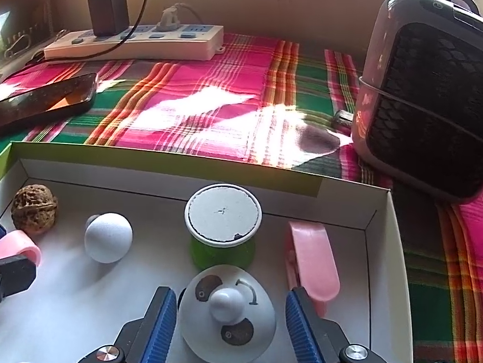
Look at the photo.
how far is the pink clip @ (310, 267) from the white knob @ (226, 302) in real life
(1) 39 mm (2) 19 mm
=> (1)
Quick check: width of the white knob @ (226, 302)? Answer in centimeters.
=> 1.4 cm
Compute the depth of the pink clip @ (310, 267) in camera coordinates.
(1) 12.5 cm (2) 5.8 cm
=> (1)
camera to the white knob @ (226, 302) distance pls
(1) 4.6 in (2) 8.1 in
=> (1)
